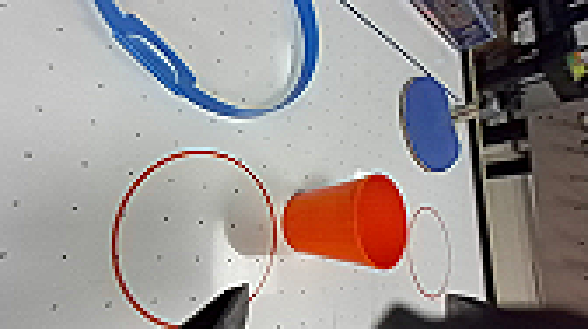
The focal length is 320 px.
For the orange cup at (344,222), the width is 5.4 cm.
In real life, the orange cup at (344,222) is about 9.6 cm long.
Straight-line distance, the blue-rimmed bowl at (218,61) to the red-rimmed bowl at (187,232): 13.7 cm.
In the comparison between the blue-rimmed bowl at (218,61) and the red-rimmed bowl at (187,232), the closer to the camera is the red-rimmed bowl.
